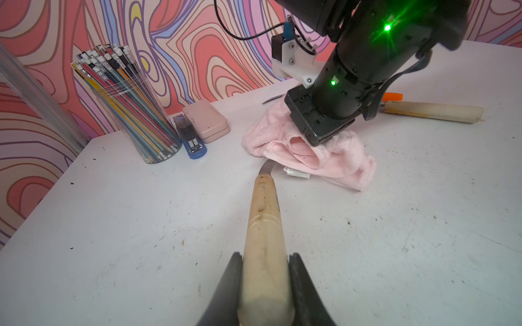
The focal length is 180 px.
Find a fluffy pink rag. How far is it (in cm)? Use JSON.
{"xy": [339, 161], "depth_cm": 24.3}
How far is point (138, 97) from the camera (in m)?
0.31
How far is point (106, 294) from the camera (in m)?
0.21
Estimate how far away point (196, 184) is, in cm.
31.1
